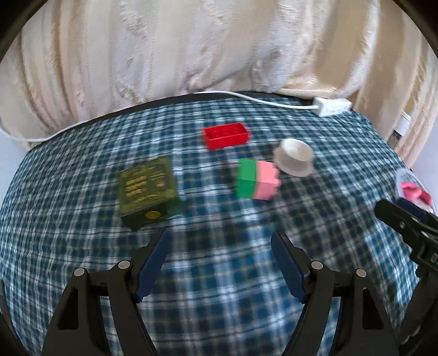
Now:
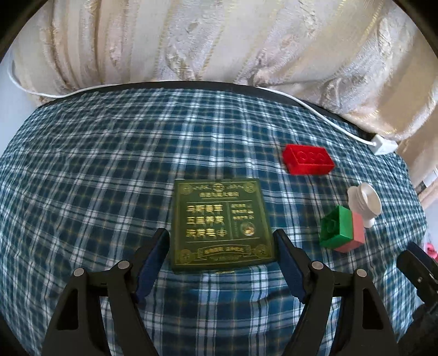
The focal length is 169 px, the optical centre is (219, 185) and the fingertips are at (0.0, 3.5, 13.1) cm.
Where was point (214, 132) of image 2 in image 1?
[153, 137]
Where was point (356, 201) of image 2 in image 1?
[281, 156]
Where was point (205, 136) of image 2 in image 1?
[147, 142]
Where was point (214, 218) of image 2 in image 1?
[141, 183]
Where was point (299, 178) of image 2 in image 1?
[219, 151]
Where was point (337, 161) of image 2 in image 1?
[264, 130]
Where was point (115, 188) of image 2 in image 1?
[92, 188]
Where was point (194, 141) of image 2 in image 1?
[140, 147]
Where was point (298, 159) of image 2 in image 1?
[209, 137]
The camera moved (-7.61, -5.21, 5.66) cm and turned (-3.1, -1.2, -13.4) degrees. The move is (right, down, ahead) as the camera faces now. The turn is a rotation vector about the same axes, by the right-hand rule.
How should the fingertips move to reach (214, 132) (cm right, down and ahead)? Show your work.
Same point in image 1: (153, 137)
Lens distortion: too large to triangulate
Estimated depth ≈ 20.4 cm
Right of the camera ≈ -0.7 cm
Down from the camera ≈ -6.7 cm
Offset = (right, down, depth) − fingertips = (-0.7, -6.7, 20.4) − (0.0, 3.5, 13.1) = (-0.7, -10.2, 7.3) cm
Between the fingers? no
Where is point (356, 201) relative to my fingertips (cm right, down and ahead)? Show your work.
Same point in image 1: (281, 156)
Lens distortion: too large to triangulate
Estimated depth ≈ 16.2 cm
Right of the camera ≈ 17.3 cm
Down from the camera ≈ 2.0 cm
Offset = (right, down, depth) − fingertips = (17.3, 2.0, 16.2) − (0.0, 3.5, 13.1) = (17.3, -1.5, 3.1) cm
Between the fingers? no
